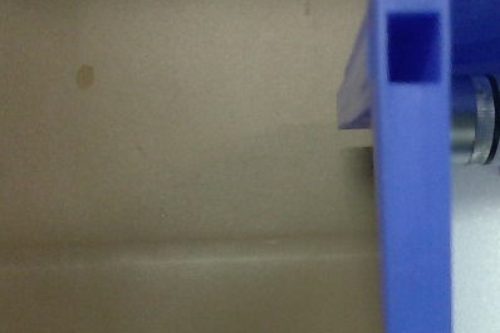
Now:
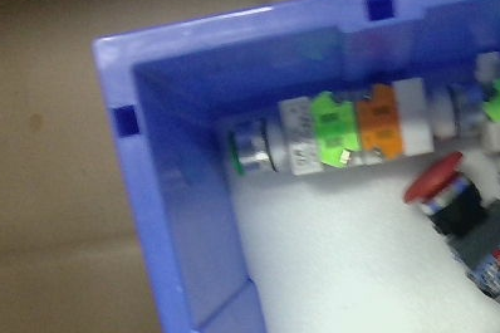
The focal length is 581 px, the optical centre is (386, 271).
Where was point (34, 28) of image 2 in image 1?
out of view
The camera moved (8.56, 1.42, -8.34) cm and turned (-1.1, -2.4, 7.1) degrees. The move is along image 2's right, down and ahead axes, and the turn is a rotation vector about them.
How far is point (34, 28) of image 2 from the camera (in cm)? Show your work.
Match in image 1: out of view, so can't triangulate
Estimated depth ≈ 32.1 cm
